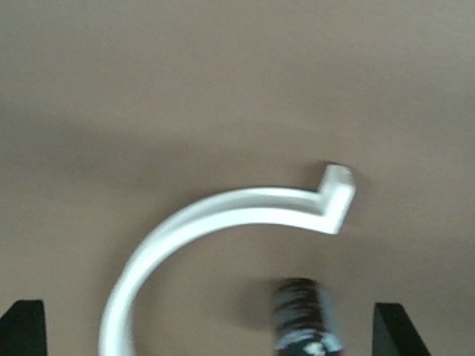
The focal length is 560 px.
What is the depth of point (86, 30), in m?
0.258
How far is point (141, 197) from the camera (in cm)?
27.6
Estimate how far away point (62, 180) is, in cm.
27.5
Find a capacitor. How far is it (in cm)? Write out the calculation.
Pixel: (307, 346)
Endpoints: (275, 333), (334, 328)
Apparent span = √((334 - 275)² + (333 - 328)²) = 59 px
Real span ≈ 2.6 cm
Depth = focal length × real span / apparent span = 560 × 2.6 / 59 = 24.7 cm
